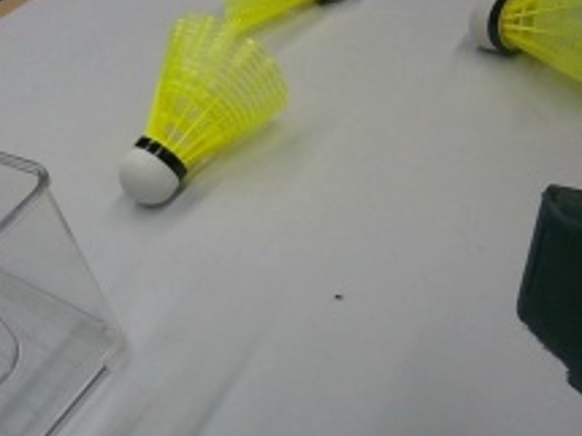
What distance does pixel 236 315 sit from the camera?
0.208 meters

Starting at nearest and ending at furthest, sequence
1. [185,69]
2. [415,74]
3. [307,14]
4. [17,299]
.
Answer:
[17,299] → [185,69] → [415,74] → [307,14]

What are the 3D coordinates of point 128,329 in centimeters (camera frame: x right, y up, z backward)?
(-6.0, -4.1, -20.9)

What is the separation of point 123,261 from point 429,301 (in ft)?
0.392

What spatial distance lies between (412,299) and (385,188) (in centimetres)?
5.9

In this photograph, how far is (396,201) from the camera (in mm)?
241

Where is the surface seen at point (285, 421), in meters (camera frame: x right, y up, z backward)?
(-0.002, -0.061, -0.176)

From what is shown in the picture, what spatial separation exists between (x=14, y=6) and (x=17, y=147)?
0.291m

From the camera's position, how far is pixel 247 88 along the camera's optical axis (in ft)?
0.838

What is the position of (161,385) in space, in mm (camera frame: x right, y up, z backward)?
(-43, -56, -190)

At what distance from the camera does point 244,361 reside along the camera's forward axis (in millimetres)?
193

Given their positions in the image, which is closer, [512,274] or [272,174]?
[512,274]

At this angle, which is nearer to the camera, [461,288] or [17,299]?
[17,299]

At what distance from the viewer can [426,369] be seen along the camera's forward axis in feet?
0.603

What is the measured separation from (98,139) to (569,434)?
248 mm

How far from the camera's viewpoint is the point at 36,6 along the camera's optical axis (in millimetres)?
477

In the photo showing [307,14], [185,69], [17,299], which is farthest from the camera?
[307,14]

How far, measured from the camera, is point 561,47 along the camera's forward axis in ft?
0.860

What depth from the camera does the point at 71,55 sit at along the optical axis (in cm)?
39.3

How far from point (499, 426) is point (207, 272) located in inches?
4.42

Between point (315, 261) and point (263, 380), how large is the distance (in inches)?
2.10

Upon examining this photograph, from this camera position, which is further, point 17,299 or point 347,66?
point 347,66

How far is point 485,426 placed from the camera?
0.169m
